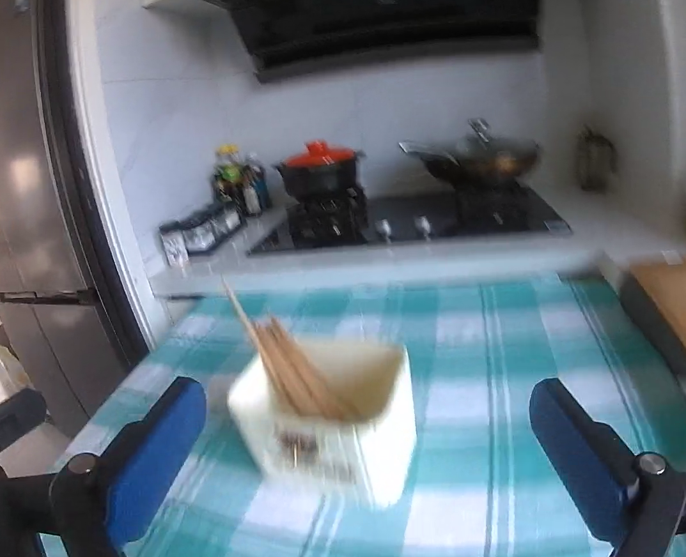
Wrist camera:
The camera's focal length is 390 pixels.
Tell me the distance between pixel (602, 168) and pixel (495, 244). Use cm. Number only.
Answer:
55.4
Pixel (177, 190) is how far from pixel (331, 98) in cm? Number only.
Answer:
56.8
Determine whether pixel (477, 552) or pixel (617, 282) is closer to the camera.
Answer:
pixel (477, 552)
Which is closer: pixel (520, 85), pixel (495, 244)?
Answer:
pixel (495, 244)
